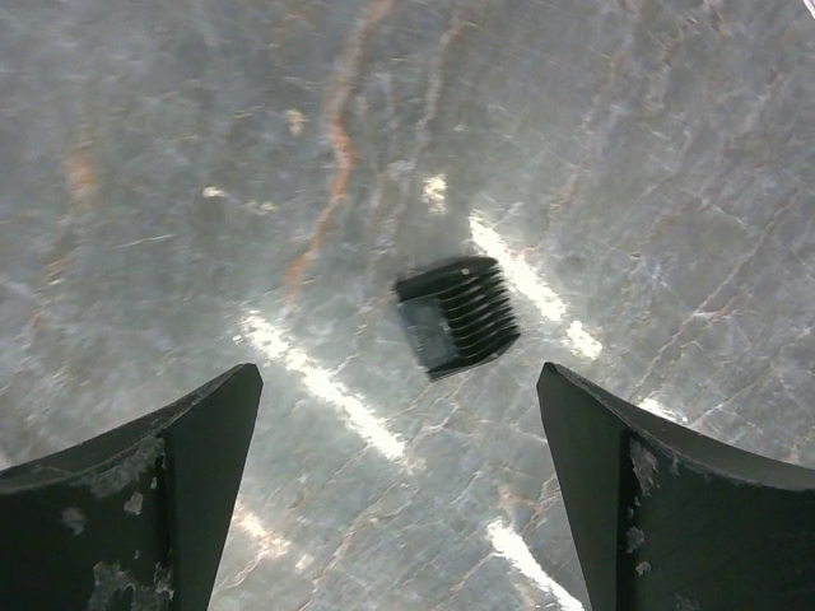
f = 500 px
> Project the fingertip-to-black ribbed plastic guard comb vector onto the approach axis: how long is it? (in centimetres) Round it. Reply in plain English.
Looking down the gripper's axis, the fingertips are behind the black ribbed plastic guard comb by 6 cm.
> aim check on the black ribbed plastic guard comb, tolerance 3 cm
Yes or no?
no
